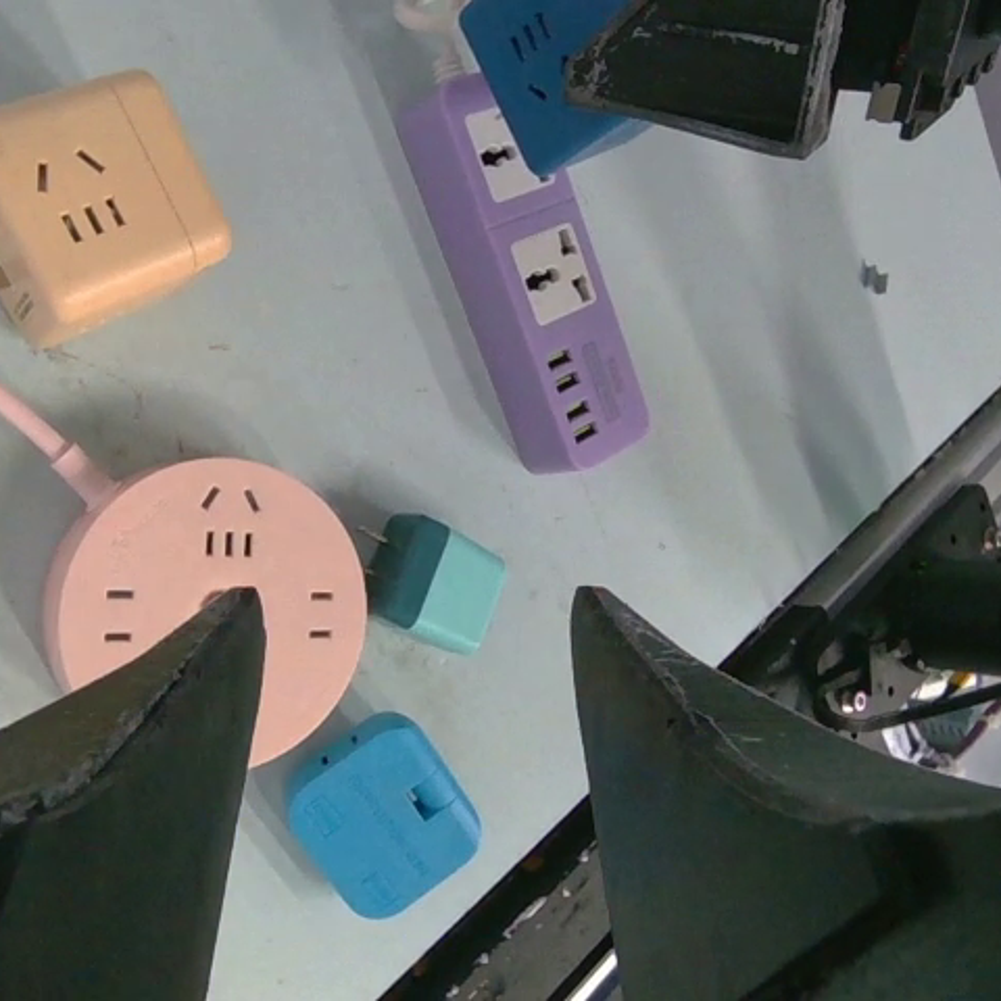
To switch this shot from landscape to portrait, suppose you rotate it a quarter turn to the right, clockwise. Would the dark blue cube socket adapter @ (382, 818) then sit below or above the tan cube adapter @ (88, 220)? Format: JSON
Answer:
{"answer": "below"}
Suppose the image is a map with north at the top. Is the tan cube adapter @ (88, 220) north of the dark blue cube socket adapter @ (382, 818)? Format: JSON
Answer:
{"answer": "yes"}
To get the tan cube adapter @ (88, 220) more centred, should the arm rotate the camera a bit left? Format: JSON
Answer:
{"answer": "yes"}
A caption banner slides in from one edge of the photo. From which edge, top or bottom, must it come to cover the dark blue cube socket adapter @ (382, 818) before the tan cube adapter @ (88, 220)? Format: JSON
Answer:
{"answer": "bottom"}
